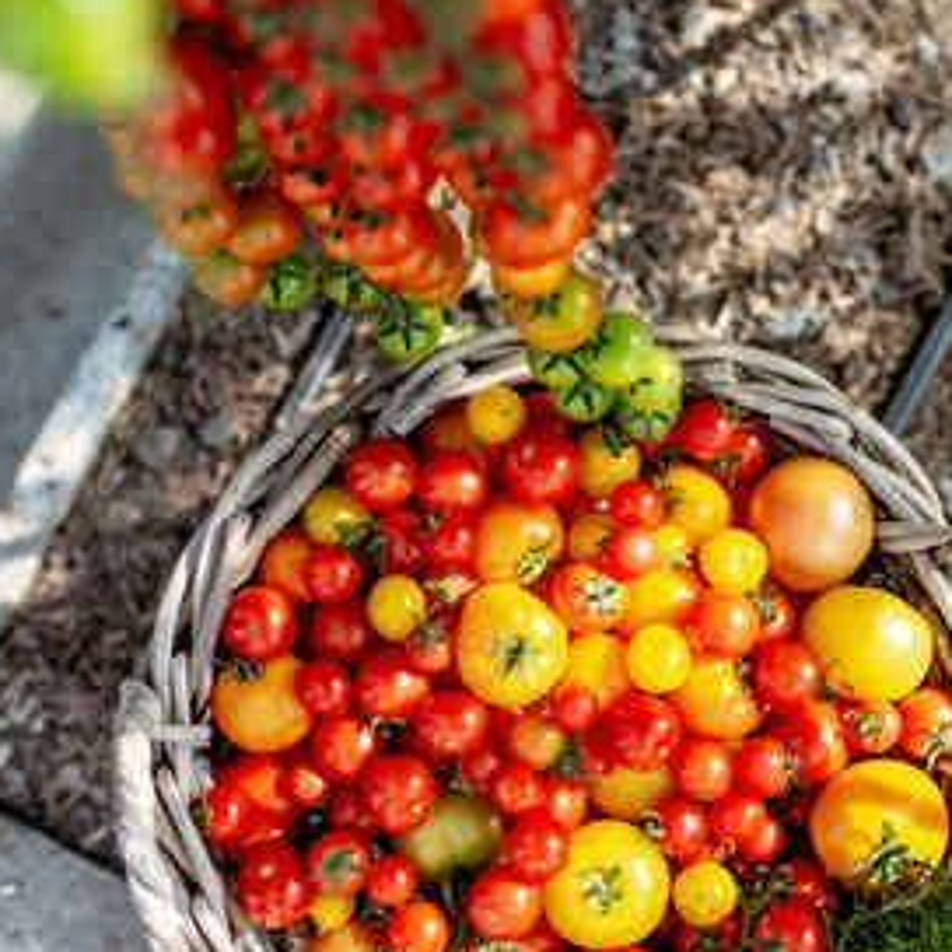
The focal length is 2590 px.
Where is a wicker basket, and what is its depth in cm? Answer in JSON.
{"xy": [187, 673], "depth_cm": 127.7}
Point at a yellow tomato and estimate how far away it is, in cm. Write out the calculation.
Location: (880, 817)
Edge pixels: (813, 831), (943, 799)
Size in the image = √((943 − 813)² + (831 − 799)²) = 134 px
Real size ≈ 6.5 cm
Depth = focal length × real size ÷ size in the image = 2590 × 6.5 ÷ 134 = 125.6 cm
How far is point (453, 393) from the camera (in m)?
1.28
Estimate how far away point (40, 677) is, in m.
1.53
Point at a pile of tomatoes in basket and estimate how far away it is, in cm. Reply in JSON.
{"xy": [575, 778], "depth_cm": 128.4}
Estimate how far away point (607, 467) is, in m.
1.27
